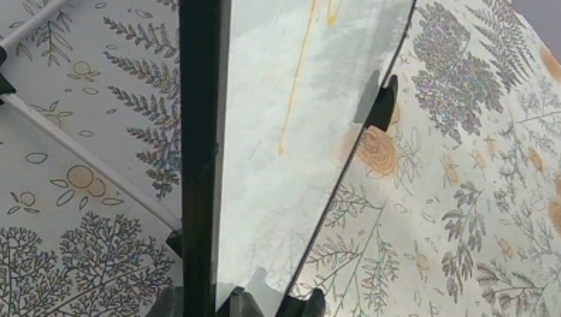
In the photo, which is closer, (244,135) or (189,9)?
(189,9)

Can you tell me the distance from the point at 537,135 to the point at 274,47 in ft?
1.611

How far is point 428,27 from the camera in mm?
505

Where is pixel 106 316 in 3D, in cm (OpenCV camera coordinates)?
(-6.2, 5.7, 20.9)

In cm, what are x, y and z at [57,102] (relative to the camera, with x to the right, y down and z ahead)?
(-9.0, -2.2, 24.0)

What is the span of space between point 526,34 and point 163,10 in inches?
18.00

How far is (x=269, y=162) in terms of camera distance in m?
0.135

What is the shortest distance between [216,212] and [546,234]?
42.4cm

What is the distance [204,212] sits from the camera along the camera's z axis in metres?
0.104

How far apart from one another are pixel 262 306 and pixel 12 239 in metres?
0.090

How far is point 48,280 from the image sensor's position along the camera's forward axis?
20.1cm

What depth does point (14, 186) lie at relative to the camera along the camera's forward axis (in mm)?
210

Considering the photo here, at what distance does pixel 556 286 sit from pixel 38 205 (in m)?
0.372

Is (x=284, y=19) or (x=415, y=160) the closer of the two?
(x=284, y=19)

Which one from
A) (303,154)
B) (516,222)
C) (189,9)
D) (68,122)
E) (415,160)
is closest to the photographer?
(189,9)

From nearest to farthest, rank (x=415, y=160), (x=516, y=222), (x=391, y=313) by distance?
(x=391, y=313), (x=415, y=160), (x=516, y=222)

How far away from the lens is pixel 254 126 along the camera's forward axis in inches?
4.49

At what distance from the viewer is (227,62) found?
89 mm

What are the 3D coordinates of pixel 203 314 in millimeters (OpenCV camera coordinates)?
(-16, 32, 121)

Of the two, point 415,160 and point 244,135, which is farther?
point 415,160

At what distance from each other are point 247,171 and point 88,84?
6.22 inches

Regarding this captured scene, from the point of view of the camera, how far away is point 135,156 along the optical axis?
25.2cm

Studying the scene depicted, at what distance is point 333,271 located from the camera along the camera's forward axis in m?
0.300
